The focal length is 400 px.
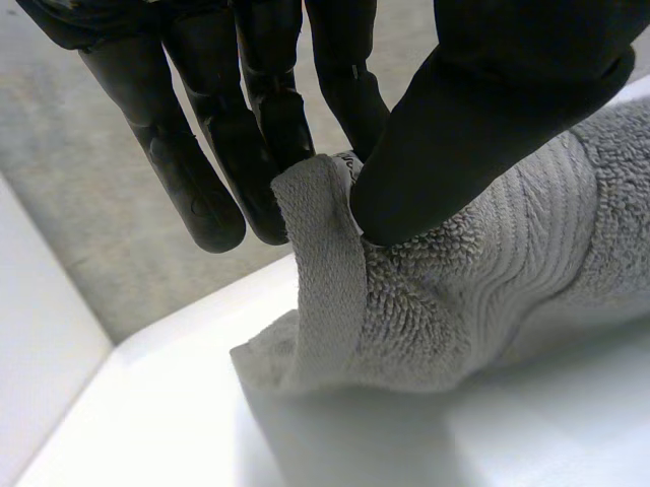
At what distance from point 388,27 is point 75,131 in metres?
0.50

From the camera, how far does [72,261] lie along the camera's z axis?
594mm

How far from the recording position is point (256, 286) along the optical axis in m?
0.58

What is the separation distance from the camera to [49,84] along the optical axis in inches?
21.74

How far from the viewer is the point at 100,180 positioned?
58.6 cm

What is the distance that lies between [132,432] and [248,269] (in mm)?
345

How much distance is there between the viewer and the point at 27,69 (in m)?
0.54

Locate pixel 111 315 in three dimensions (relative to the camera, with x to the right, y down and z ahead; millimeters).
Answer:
(-335, 106, 618)

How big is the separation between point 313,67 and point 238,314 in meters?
0.40

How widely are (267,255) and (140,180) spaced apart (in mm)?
224

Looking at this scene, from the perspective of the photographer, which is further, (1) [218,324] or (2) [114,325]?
(2) [114,325]

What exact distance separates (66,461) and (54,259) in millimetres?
334

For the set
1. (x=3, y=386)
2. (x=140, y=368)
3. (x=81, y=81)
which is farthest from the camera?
(x=81, y=81)

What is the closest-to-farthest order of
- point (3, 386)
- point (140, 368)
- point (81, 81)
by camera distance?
point (3, 386), point (140, 368), point (81, 81)

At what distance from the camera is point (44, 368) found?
0.44 m

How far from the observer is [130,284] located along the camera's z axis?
2.029 feet

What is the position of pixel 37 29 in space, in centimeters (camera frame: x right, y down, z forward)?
(-39.4, -29.7, 54.0)

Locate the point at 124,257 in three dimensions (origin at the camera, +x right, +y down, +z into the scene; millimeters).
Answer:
(-310, 16, 610)

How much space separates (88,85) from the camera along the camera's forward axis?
56.2cm

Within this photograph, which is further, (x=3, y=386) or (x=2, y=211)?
(x=2, y=211)

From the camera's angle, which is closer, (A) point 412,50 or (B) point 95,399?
(B) point 95,399

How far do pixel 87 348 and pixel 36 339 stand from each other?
96 millimetres

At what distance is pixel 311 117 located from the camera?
2.084 ft
